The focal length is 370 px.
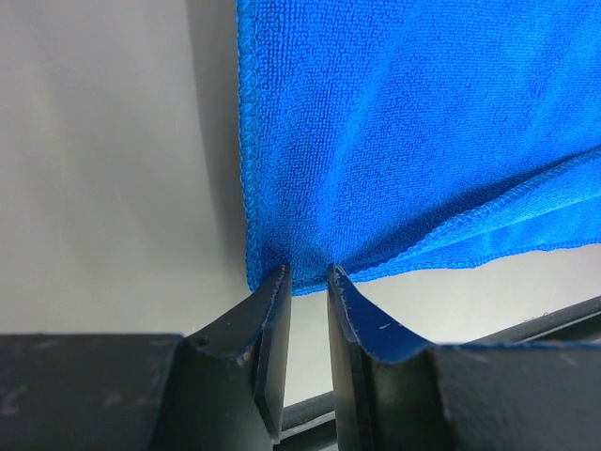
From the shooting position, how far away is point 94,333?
134mm

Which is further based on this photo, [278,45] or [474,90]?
[474,90]

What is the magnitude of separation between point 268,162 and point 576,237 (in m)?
0.198

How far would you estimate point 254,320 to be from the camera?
8.8cm

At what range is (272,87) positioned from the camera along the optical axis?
0.388 feet

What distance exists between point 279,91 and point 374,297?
0.351ft

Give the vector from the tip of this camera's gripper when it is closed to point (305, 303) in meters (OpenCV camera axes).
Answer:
(-0.001, 0.015, 0.016)

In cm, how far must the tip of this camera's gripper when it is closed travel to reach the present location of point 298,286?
0.9

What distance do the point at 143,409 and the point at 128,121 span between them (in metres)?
0.103

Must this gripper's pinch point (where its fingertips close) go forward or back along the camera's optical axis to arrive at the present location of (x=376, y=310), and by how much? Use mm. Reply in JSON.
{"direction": "back", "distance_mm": 54}

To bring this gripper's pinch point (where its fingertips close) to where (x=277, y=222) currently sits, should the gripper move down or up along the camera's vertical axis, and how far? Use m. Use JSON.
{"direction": "up", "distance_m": 0.021}

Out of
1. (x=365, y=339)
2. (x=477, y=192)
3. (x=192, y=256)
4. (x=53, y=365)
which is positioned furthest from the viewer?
(x=477, y=192)

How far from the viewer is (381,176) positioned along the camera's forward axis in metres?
0.151

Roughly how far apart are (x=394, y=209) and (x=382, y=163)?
0.073 ft

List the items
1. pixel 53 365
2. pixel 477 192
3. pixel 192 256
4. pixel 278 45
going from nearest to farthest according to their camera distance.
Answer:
pixel 53 365
pixel 278 45
pixel 192 256
pixel 477 192

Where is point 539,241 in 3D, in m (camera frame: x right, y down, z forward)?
(0.132, 0.008, 0.204)

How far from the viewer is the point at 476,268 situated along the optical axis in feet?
0.654

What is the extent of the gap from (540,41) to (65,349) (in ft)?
0.629

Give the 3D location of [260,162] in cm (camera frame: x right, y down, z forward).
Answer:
(-1.5, -2.2, 12.7)

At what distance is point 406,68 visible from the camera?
13.6 cm

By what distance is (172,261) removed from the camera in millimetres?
134

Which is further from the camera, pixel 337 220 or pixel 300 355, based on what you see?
pixel 300 355

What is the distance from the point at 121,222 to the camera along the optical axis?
12.2 cm

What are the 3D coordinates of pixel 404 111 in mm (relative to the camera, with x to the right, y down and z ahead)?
(39, -45, 143)

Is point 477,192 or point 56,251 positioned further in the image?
point 477,192

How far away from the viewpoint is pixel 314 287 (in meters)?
0.157

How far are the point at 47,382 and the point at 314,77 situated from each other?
11.4 cm
